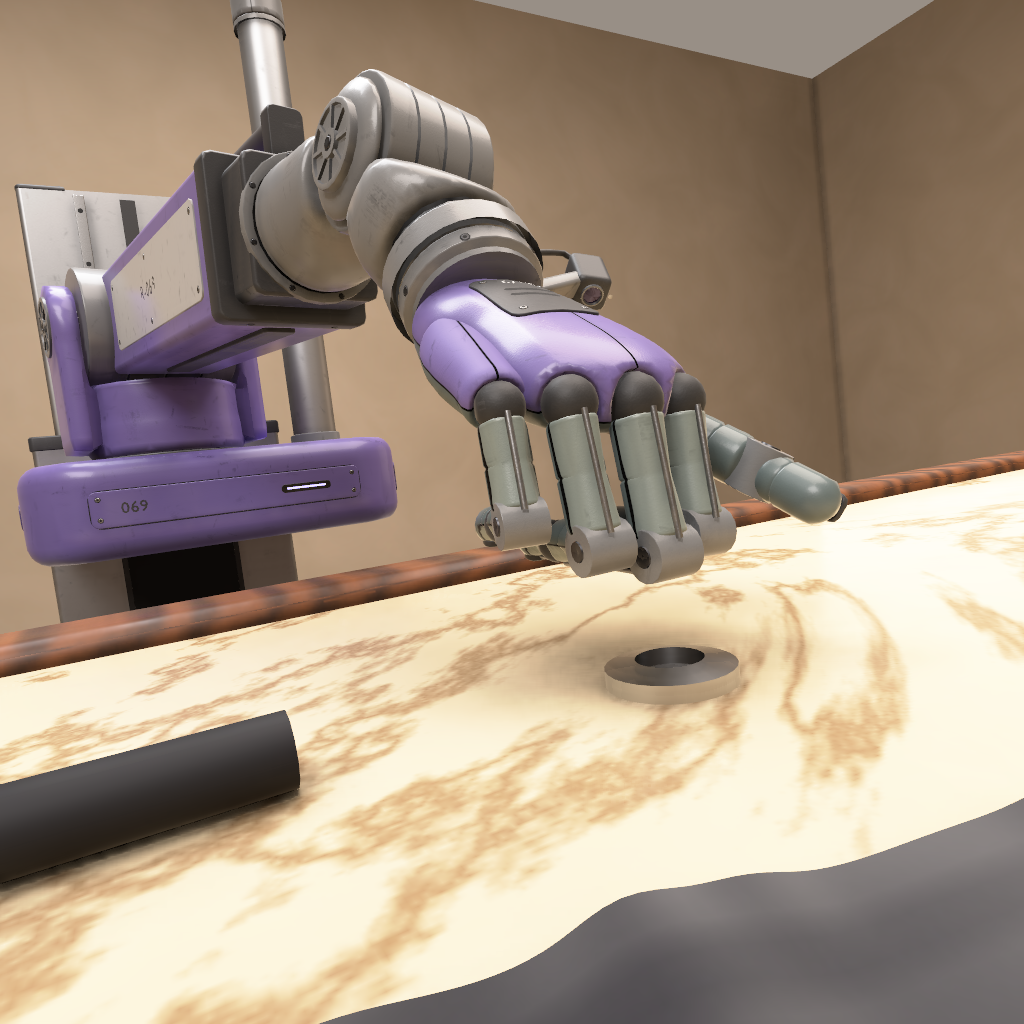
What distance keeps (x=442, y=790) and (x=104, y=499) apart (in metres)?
0.56

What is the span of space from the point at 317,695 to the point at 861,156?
167.70 inches

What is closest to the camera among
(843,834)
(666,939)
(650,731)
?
(666,939)

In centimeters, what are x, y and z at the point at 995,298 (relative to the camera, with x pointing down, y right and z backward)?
(-96.1, 217.6, -310.7)

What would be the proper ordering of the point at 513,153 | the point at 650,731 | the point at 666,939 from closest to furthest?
the point at 666,939
the point at 650,731
the point at 513,153

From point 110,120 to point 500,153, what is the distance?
4.632 ft

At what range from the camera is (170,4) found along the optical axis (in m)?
2.27

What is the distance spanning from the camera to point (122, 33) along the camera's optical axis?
2.21 m

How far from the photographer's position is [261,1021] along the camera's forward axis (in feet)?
0.29

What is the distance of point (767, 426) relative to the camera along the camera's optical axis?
3591mm

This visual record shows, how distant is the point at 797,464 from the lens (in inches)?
8.55

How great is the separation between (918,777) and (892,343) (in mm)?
4007

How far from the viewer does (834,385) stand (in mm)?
3837

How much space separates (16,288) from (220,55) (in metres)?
1.04

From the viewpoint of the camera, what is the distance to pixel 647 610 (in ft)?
0.95

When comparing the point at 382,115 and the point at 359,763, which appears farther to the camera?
the point at 382,115

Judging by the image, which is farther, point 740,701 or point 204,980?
point 740,701

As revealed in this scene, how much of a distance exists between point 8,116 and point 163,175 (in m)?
0.42

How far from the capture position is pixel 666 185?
128.51 inches

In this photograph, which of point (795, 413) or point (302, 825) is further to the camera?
point (795, 413)

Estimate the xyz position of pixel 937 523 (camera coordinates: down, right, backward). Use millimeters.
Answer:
(7, 263, -427)

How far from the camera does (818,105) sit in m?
3.73

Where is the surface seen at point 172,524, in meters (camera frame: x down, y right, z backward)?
(0.011, -0.306, -0.622)
